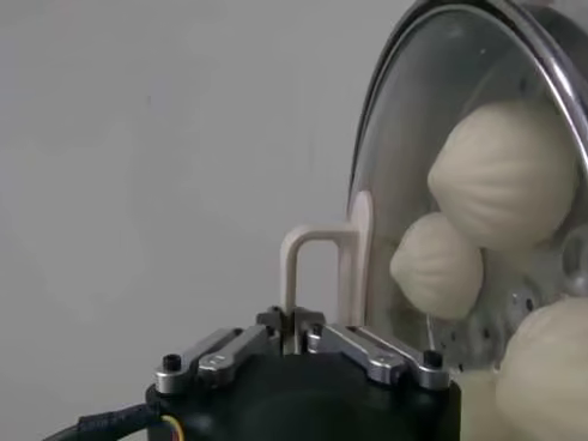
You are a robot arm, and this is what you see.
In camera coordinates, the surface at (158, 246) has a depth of 545 mm.
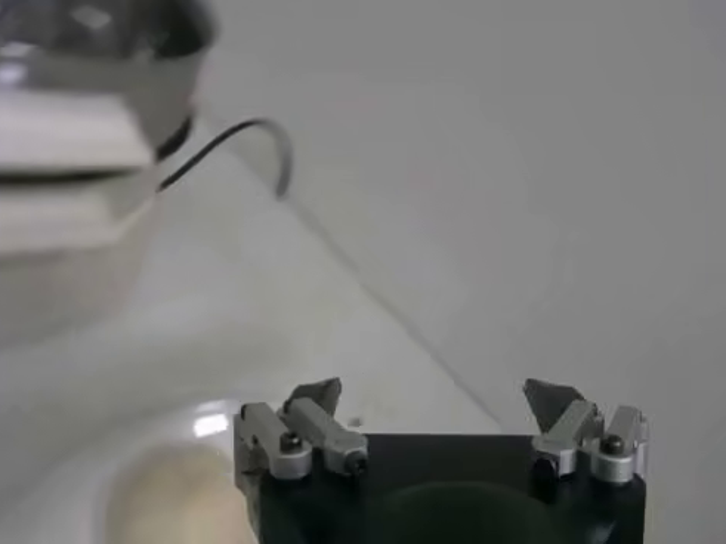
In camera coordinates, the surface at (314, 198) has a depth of 486 mm.
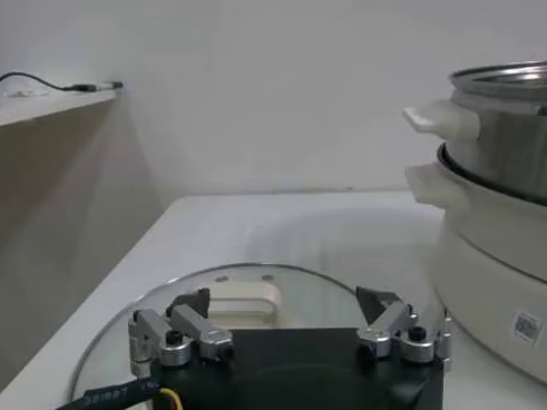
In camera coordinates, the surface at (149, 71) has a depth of 651 mm.
